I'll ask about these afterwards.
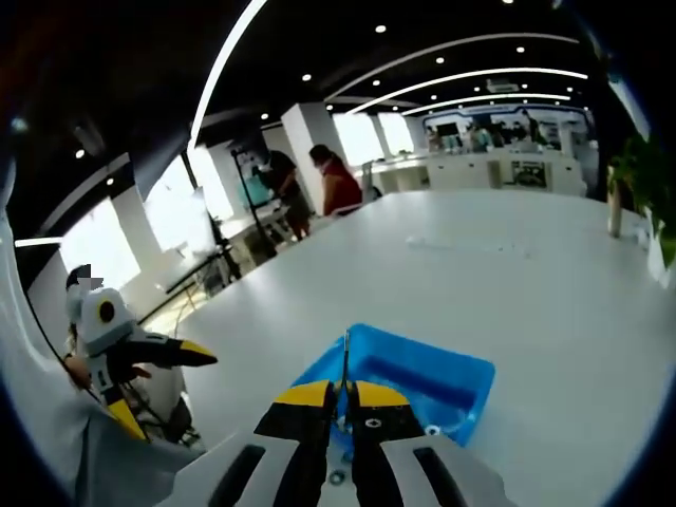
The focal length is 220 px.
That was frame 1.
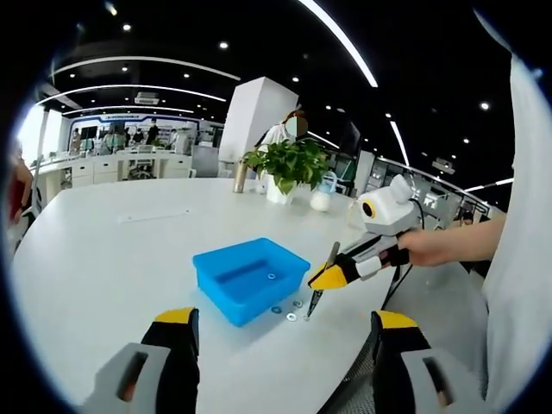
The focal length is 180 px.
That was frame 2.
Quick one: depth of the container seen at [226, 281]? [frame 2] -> Approximately 1.0 feet.
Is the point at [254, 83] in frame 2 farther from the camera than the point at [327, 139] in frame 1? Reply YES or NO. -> NO.
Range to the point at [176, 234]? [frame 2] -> Approximately 1.3 feet.
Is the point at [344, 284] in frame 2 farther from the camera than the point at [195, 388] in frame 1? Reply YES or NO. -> NO.
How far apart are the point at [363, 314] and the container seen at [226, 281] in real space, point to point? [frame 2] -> Approximately 0.8 feet.
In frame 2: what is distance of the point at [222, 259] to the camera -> Approximately 1.0 feet.
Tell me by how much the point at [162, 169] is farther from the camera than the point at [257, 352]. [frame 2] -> Approximately 7.1 feet.
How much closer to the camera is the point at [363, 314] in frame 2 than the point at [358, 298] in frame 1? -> 0.4 feet.
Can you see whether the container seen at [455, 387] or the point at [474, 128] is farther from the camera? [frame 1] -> The point at [474, 128].
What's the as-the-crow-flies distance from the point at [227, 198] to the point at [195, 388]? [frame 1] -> Approximately 14.1 feet.
